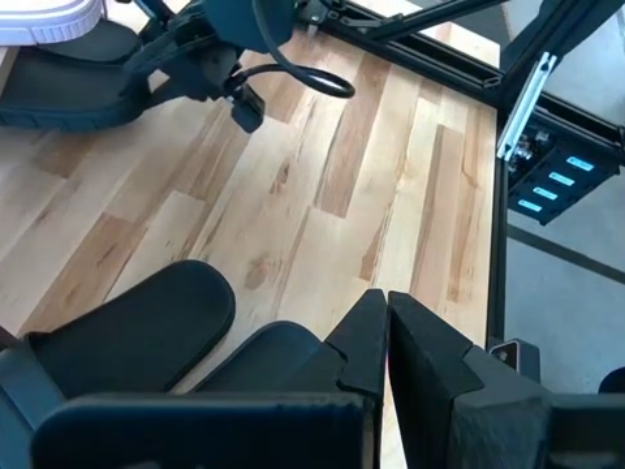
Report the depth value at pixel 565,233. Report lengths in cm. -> It's about 176.9 cm away.
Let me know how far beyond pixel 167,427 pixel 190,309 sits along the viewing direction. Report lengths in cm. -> Roughly 32.1 cm farther from the camera.
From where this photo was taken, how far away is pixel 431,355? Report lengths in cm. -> Maybe 6.9 cm.
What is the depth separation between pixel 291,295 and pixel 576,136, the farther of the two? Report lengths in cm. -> Pixel 576,136 is 22.4 cm farther back.
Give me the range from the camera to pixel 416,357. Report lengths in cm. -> 7.4 cm.
